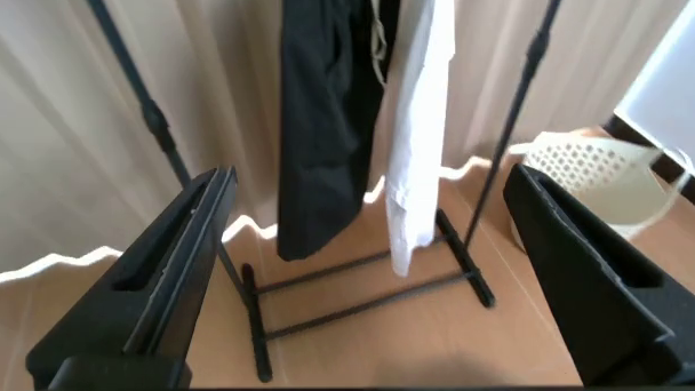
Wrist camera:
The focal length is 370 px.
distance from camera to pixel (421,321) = 126 cm
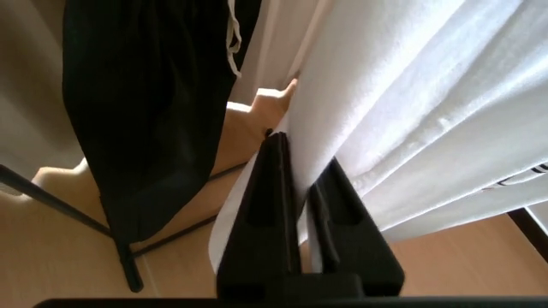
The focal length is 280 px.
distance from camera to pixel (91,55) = 21 cm
